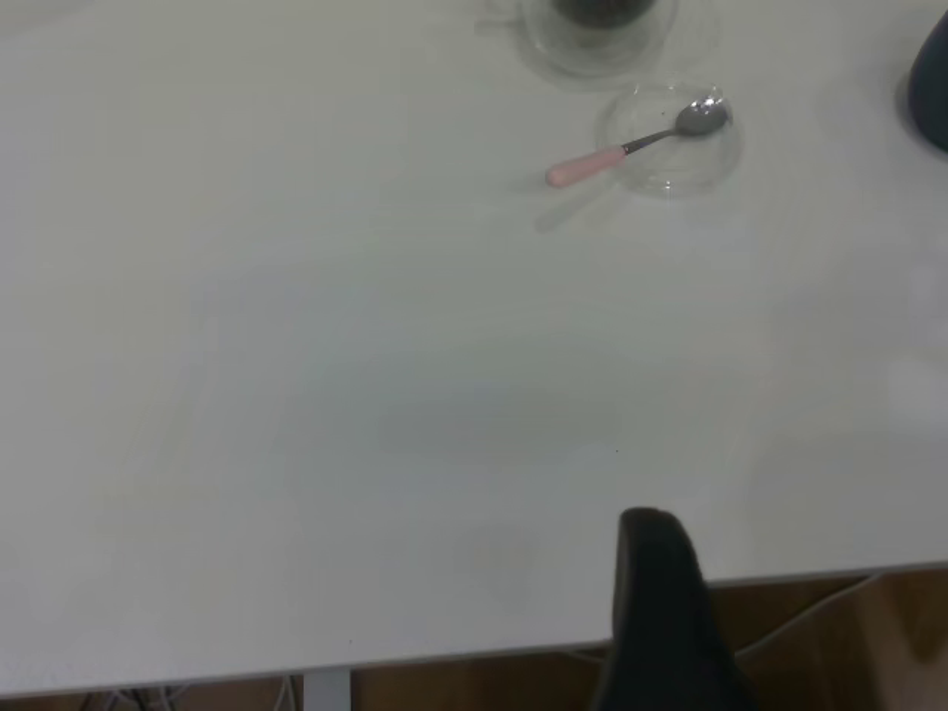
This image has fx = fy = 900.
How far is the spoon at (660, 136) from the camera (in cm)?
59.1
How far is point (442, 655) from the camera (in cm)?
45.3
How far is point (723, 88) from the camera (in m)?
0.59
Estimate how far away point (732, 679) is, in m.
0.08
